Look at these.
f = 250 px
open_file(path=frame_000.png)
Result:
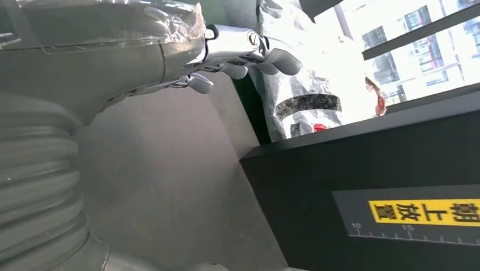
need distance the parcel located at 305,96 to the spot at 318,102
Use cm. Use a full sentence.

The distance of the parcel located at 305,96 from the spot at 318,102 is about 2.0 cm.

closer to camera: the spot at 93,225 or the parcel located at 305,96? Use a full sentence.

Of the spot at 93,225 and the parcel located at 305,96, the lower depth value goes to the spot at 93,225.

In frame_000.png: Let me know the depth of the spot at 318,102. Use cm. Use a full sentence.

From where the picture was taken, the spot at 318,102 is about 32.4 cm away.

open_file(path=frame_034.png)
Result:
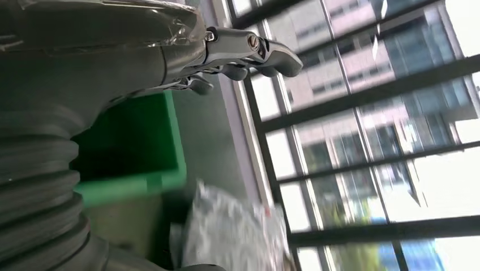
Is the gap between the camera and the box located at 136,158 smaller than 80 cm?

yes

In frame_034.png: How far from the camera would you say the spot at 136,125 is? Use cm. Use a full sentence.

The distance from the camera to the spot at 136,125 is 32.1 cm.

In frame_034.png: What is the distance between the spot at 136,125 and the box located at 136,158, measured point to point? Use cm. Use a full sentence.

The 3D distance between the spot at 136,125 and the box located at 136,158 comes to 4.4 cm.

